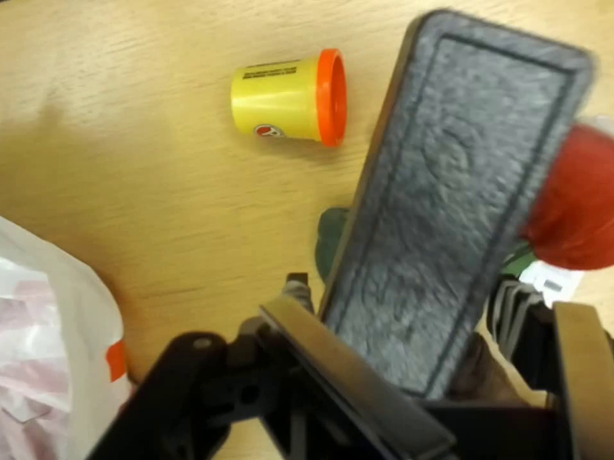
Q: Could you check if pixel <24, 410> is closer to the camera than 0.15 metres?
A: no
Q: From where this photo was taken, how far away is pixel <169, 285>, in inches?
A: 12.5
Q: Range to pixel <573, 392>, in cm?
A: 8.7
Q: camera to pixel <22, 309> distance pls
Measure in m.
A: 0.304
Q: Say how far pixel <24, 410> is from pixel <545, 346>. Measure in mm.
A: 342
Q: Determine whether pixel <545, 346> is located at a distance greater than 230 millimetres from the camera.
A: no
